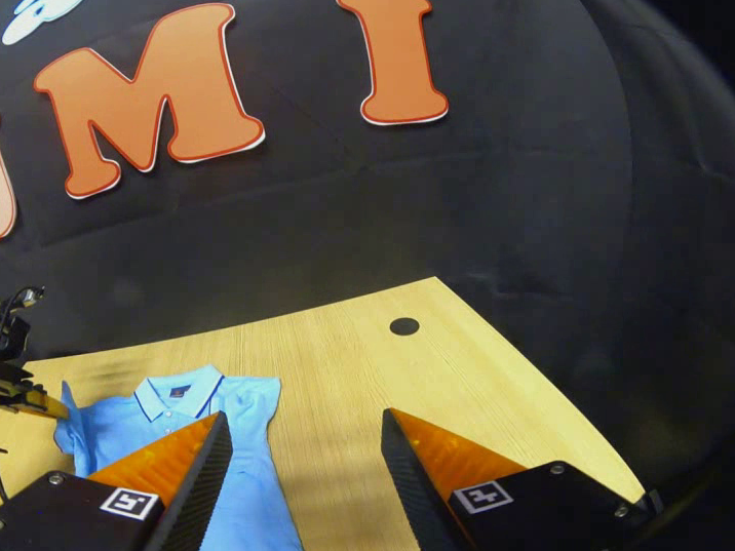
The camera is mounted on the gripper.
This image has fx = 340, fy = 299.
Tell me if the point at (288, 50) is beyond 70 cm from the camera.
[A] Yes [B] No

B

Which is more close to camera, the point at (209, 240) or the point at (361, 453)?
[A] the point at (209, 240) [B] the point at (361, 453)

B

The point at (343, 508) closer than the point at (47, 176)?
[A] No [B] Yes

B

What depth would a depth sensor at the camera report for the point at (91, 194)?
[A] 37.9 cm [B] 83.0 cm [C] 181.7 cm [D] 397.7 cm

A

